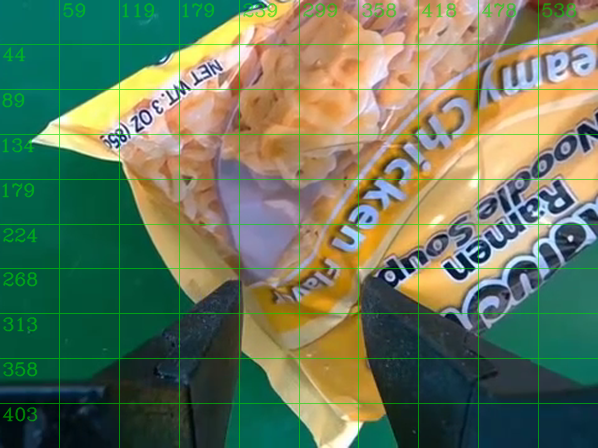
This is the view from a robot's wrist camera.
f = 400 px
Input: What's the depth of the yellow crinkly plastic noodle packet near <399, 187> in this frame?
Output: about 10 cm
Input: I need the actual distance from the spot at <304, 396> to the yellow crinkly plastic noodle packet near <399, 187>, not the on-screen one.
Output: about 6 cm
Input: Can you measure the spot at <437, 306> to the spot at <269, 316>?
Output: about 4 cm
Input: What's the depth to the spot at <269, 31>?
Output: about 10 cm
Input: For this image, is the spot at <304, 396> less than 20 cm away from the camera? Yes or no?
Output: yes
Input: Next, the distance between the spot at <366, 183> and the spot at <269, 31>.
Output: about 4 cm
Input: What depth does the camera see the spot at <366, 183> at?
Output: about 10 cm
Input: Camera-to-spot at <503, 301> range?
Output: about 10 cm
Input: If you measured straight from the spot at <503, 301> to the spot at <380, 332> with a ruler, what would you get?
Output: about 3 cm
